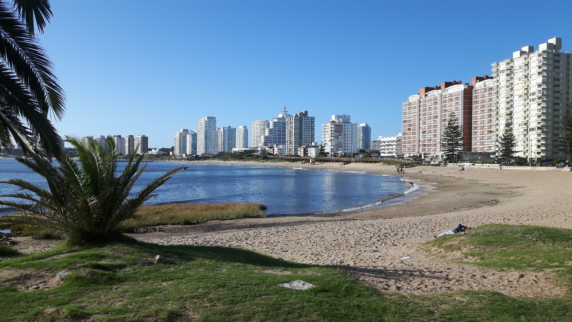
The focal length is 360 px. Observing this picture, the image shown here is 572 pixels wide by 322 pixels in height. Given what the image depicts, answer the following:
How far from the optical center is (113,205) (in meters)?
8.28

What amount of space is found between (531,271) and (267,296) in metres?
5.33

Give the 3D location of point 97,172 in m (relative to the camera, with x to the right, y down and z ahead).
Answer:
(-4.31, 0.26, 8.30)

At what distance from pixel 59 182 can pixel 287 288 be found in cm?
337

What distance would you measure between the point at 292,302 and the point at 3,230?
17426mm

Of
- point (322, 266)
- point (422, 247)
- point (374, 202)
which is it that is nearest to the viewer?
point (322, 266)

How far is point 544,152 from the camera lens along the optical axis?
72250 millimetres

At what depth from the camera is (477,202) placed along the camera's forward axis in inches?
1011

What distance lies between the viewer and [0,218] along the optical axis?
25.6ft

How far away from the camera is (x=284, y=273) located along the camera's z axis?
21.0 ft

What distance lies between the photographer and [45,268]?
5.84 meters

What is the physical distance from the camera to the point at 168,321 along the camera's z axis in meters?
4.02

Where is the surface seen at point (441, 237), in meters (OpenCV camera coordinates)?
(4.63, 2.29, 10.86)

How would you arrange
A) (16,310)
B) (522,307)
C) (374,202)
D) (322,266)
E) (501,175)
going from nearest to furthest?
(16,310), (522,307), (322,266), (374,202), (501,175)

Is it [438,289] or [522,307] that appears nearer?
[522,307]

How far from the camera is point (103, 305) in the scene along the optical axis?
4410mm

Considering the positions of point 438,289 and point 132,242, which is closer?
point 438,289

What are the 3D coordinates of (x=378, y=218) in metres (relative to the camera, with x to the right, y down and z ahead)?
(5.11, 3.16, 20.06)

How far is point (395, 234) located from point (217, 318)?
11230mm

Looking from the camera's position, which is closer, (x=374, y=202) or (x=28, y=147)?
(x=28, y=147)

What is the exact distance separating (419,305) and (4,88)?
6229mm

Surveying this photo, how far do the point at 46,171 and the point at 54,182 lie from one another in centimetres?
16

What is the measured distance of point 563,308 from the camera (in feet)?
16.2
